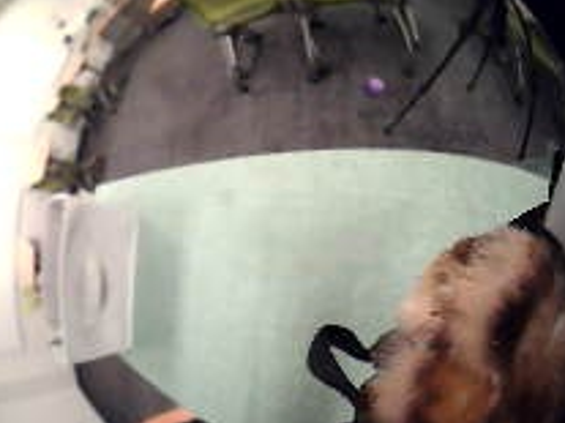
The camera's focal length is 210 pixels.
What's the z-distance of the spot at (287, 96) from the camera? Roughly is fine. Around 45 inches
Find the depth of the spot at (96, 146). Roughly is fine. Around 75 inches
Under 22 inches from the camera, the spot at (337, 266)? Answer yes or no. Yes
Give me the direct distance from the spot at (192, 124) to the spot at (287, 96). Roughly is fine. Around 28 inches
